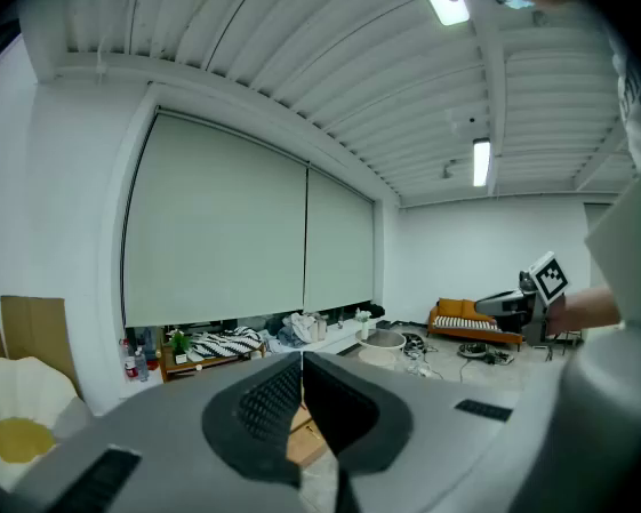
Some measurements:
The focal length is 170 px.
Input: Pixel x=342, y=264: how much farther than pixel x=246, y=347? Round it. Write numbers in words.
Output: One hundred sixty-one centimetres
Input: Any idea how far pixel x=343, y=289 is from pixel x=154, y=254? Round it. Write numbers in words.
Output: Two hundred thirty centimetres
Input: Where along the depth axis is pixel x=350, y=312, counting from the camera? Round it. Write numbers in words.
Output: Two hundred eighty-eight centimetres
Input: how far away is pixel x=343, y=289 from the camera in this shot
Round it. Write numbers in words.
Output: Two hundred fifty-six centimetres
Input: From where the camera is, is pixel x=455, y=312 the more distant one compared to pixel x=154, y=254? Reply YES or NO.
Output: YES
